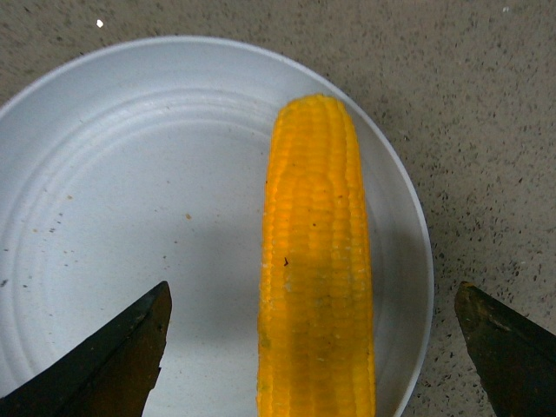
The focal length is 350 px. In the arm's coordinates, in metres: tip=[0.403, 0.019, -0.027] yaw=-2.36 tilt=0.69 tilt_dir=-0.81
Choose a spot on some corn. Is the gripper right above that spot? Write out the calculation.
Corn: at (315, 301)
Where the gripper would land: (297, 285)
Gap right in the picture ≈ 0.006 m
Gap up in the picture ≈ -0.006 m
Picture right, in the arm's axes = (cos(yaw), sin(yaw)) = (cos(-2.36), sin(-2.36)) = (-0.710, -0.704)
Picture up, in the arm's axes = (-sin(yaw), cos(yaw)) = (0.704, -0.710)
Move = gap right * picture right + gap up * picture up = 0.006 * (-0.710, -0.704) + (-0.006) * (0.704, -0.710) = (-0.008, 0.000) m
New position = tip + move = (0.403, 0.019) + (-0.008, 0.000) = (0.395, 0.019) m
Distance to move = sqrt((-0.008)^2 + 0.000^2) = 0.008 m
Lined up (within 0.02 m)? 0.008 < 0.02, so yes
